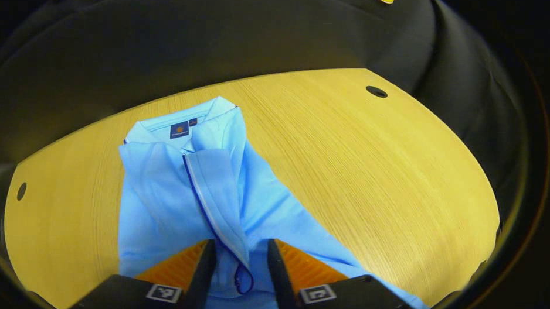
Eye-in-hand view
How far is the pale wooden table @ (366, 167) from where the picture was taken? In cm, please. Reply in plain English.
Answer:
Roughly 21.4 cm.
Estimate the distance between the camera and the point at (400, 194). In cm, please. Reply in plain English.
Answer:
Approximately 18.9 cm.
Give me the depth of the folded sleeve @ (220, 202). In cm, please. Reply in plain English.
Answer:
It's about 14.2 cm away.
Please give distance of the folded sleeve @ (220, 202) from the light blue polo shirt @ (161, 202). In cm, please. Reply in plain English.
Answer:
My estimate is 6.0 cm.
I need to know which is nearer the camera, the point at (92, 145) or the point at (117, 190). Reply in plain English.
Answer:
The point at (117, 190) is closest.
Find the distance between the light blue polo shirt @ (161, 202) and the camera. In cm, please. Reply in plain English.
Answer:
That's 14.4 cm.
